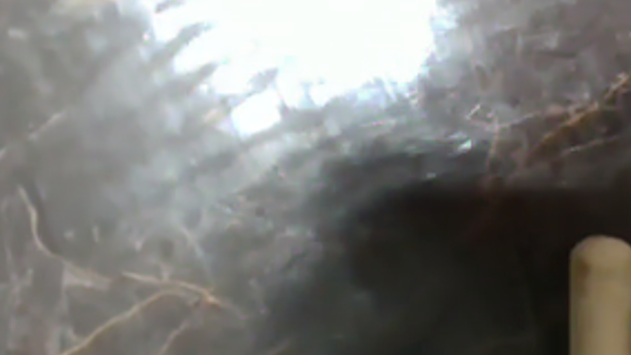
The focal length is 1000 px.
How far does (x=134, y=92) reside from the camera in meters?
0.240

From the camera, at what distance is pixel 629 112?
23.6 cm

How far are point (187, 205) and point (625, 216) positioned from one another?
105mm

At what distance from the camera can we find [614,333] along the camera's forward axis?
0.755 feet

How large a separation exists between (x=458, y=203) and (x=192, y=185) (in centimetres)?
6.4

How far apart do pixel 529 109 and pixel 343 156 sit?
0.046 m

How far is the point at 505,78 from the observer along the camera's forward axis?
0.776ft

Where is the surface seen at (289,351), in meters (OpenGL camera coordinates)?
(-0.006, -0.043, -0.244)

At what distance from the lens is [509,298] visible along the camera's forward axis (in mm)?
241

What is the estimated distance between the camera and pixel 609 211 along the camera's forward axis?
9.40 inches

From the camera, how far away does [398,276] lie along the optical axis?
0.241 metres

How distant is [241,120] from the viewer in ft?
0.785

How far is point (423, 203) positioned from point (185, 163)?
57 millimetres

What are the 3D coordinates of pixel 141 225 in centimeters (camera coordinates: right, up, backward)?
(-4.1, -1.1, -24.2)

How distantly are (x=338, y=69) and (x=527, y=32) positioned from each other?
0.148ft

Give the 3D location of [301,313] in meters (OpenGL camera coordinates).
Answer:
(-0.004, -0.033, -0.243)

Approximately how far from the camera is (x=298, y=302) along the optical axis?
0.796 ft

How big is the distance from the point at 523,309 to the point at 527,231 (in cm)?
1.9
